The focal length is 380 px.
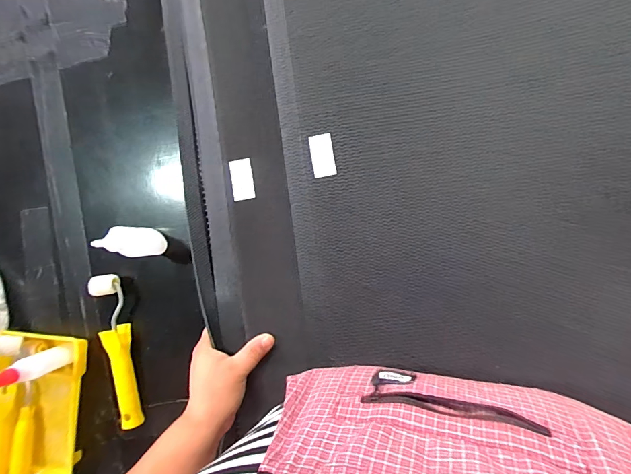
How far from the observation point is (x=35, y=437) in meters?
0.514

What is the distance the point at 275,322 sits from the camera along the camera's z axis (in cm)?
46.7

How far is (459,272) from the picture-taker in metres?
0.445

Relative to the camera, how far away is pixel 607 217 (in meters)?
0.421

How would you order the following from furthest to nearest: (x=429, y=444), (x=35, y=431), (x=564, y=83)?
(x=35, y=431) > (x=564, y=83) > (x=429, y=444)

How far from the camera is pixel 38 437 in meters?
0.514

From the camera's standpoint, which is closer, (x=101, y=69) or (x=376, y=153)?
(x=376, y=153)

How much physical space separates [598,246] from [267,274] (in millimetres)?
379

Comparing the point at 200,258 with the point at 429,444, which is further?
the point at 200,258

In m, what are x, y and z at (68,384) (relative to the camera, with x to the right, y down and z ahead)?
(-0.337, 0.201, 0.521)

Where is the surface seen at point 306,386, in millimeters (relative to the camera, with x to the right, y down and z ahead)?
(-8, 140, 356)

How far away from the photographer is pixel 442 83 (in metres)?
0.451

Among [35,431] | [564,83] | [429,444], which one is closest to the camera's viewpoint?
[429,444]

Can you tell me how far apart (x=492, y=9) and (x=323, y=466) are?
19.64 inches

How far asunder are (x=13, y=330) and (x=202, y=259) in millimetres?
305

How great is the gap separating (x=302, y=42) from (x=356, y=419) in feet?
1.366

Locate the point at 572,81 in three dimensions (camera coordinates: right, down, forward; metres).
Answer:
(0.284, -0.172, 0.422)

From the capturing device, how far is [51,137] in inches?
20.93

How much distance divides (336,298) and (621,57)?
403 millimetres

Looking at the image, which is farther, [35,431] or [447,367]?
[35,431]

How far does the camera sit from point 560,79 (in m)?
0.426

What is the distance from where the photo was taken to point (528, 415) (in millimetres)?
291

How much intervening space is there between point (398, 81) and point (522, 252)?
0.245 metres
